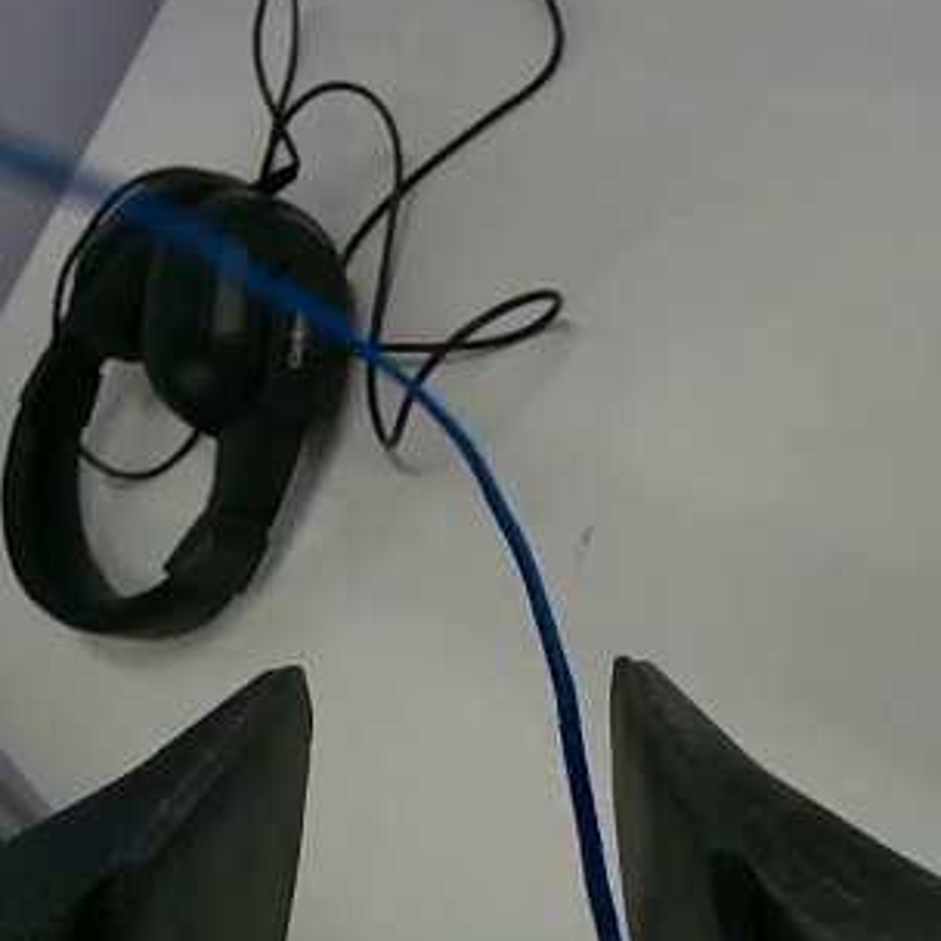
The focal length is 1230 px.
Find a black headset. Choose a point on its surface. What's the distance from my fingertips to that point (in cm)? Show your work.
Where the fingertips would meet: at (458, 693), depth ≈ 14.9 cm
Black headset: at (252, 372), depth ≈ 41.0 cm
Ahead = object depth - fingertip depth = 41.0 - 14.9 = 26.1 cm
Right of the fingertips ≈ -7.8 cm
Down from the fingertips ≈ -7.3 cm
Straight-line distance = √(ahead² + right² + down²) = √(26.1² + (-7.8)² + (-7.3)²) = 28.2 cm
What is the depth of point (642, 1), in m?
0.420
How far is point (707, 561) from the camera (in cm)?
33.2
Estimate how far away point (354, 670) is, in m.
0.402
